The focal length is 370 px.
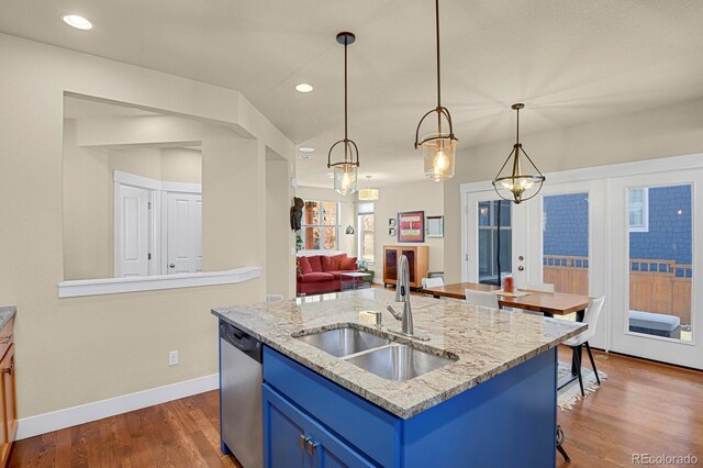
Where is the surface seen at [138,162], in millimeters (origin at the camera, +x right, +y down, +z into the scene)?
(-2673, -905, 4711)

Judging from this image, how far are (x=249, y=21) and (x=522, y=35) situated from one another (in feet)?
5.87

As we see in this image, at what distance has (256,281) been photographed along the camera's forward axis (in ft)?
12.3

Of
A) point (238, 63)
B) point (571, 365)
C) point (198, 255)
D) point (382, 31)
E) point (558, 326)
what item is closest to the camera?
point (558, 326)

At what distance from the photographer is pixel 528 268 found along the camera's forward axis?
509cm

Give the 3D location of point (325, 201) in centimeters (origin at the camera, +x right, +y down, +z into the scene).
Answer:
(-71, -89, 1023)

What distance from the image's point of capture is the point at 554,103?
3842 mm

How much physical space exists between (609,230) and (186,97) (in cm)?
469

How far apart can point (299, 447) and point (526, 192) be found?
15.1ft

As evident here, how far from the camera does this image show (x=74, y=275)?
4.04 meters

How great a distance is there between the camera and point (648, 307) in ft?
13.6

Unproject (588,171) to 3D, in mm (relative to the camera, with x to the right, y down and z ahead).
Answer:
(2853, -748, 4516)

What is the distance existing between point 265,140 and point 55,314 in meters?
2.48

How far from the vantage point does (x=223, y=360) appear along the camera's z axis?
7.48ft

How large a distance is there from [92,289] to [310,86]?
7.83 feet

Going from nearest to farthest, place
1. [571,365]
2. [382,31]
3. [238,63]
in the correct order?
[382,31] → [238,63] → [571,365]

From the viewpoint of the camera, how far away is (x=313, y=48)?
2684mm

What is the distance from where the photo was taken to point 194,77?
3.12 m

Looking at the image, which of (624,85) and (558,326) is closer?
(558,326)

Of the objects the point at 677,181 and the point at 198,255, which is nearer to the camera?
the point at 677,181

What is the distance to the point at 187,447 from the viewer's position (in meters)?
2.42

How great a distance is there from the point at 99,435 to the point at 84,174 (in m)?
2.82

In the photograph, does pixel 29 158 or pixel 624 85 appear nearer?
pixel 29 158
